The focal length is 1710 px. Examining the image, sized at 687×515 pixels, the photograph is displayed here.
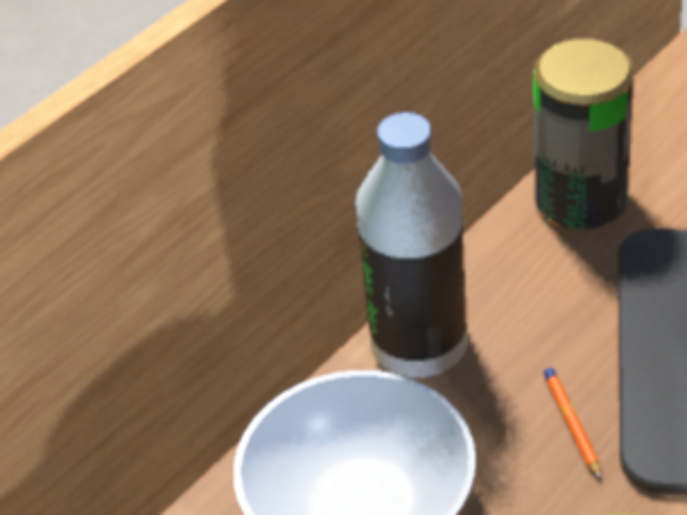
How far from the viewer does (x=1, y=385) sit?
44.22 inches

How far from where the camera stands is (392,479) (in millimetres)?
1030

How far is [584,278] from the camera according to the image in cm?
114.0

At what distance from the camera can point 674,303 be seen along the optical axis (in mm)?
1104

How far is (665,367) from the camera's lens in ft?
3.50

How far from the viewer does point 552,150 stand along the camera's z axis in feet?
3.70

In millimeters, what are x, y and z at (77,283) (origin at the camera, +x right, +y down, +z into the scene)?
(-174, 17, 1138)

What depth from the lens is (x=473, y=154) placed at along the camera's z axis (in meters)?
1.48

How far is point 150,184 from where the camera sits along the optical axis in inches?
45.32

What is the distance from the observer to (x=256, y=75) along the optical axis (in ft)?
3.90
